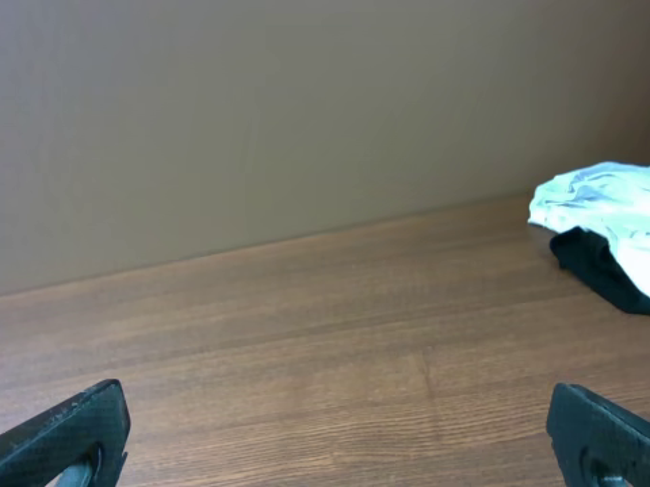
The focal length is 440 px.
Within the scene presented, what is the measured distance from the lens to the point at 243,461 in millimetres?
312

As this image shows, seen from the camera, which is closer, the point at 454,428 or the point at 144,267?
the point at 454,428

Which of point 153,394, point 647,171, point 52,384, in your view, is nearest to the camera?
point 153,394

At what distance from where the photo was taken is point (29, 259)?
2.091 feet

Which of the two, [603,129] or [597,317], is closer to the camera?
[597,317]

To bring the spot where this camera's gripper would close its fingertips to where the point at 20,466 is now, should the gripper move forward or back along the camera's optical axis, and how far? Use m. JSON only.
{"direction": "back", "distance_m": 0.029}

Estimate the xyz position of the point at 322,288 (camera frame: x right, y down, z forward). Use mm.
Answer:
(-1, 51, 496)

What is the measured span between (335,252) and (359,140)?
0.149m

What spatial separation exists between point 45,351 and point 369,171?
0.439 meters

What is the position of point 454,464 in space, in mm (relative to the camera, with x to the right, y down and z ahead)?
(82, 140, 273)

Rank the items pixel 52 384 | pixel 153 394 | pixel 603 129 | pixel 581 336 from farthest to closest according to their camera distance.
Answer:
pixel 603 129
pixel 52 384
pixel 153 394
pixel 581 336

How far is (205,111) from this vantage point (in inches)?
21.36

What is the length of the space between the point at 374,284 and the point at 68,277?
463 mm

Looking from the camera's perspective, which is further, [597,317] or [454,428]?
[597,317]

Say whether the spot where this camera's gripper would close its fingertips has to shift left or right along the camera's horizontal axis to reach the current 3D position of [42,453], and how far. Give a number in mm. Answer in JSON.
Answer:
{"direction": "left", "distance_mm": 49}

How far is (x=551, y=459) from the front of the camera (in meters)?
0.261

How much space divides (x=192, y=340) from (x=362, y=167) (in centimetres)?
30.3

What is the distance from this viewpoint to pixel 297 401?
0.352 meters

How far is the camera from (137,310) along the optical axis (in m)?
0.543

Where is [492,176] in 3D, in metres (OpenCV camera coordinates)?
(0.234, -0.094, 0.601)

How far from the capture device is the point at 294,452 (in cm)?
30.9

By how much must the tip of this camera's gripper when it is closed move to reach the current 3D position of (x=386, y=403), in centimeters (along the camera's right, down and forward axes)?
(4.2, 8.6, 23.4)

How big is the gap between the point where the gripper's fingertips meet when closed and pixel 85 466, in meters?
0.051

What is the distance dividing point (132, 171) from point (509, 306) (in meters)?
0.481

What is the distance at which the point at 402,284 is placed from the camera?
46.8 cm

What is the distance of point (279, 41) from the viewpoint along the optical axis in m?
0.505

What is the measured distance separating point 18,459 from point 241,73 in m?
0.515
